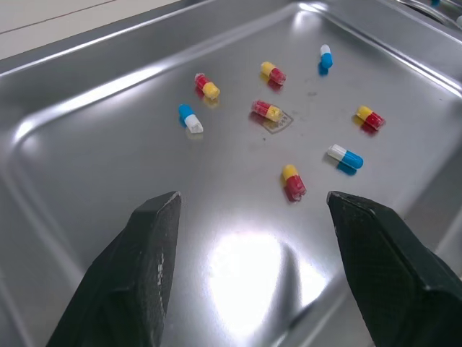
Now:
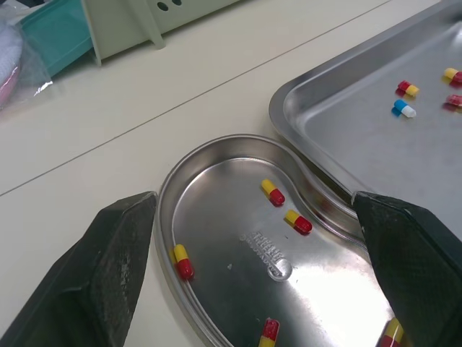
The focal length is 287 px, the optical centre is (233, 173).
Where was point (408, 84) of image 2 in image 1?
[205, 80]
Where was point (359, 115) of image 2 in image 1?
[121, 127]
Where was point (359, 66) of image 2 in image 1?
[140, 48]
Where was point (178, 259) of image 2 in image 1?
out of view
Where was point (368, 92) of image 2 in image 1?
[151, 89]
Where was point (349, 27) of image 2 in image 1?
out of view
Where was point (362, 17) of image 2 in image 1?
out of view
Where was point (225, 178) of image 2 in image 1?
out of view
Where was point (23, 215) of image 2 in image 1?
out of view
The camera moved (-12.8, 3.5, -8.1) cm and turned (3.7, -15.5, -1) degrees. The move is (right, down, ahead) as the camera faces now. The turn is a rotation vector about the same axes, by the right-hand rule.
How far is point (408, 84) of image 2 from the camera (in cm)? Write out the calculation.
Same point in image 1: (205, 80)
Lens distortion: small
With the camera's turn undone = (205, 80) rotated by (-3.7, 15.5, 1) degrees = (285, 99)
Shift in x = 285 - 408 = -123 px
Pixels from centre = 285 - 233 = 52 px
Depth = (focal length * move right - pixels from centre * move ahead) / shift = (287 * (-12.8) - 52 * (-8.1)) / (-123) = (-3673.6 - (-421.2)) / (-123) = -3252.4 / (-123) = 26.4 cm
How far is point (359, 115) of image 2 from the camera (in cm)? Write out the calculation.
Same point in image 1: (121, 127)
Lens distortion: small
With the camera's turn undone = (121, 127) rotated by (-3.7, 15.5, 1) degrees = (205, 147)
Shift in x = 205 - 359 = -154 px
Pixels from centre = 205 - 233 = -28 px
Depth = (focal length * move right - pixels from centre * move ahead) / shift = (287 * (-12.8) - (-28) * (-8.1)) / (-154) = (-3673.6 - 226.8) / (-154) = -3900.4 / (-154) = 25.3 cm
